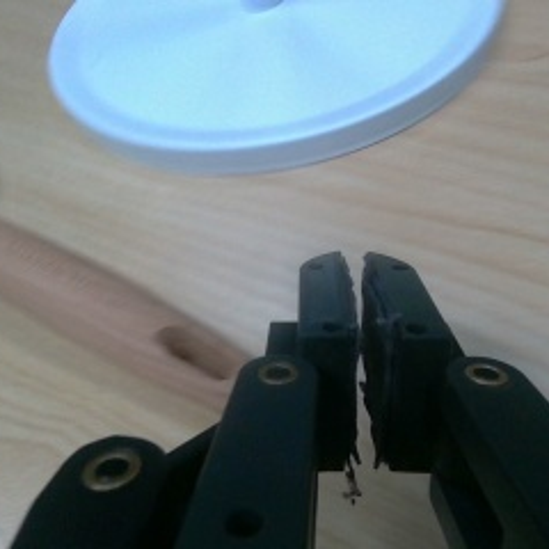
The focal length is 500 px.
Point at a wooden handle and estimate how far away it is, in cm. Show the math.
Pixel: (83, 300)
Endpoints: (64, 333), (98, 265)
Span in the image = sqrt((98 - 64)**2 + (333 - 265)**2) = 76 px
Real span ~ 2.1 cm
Distance from the camera = focal length * real span / span in the image = 500 * 2.1 / 76 = 13.8 cm
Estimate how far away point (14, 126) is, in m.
0.223
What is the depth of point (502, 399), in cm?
6.7
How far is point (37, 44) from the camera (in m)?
0.261
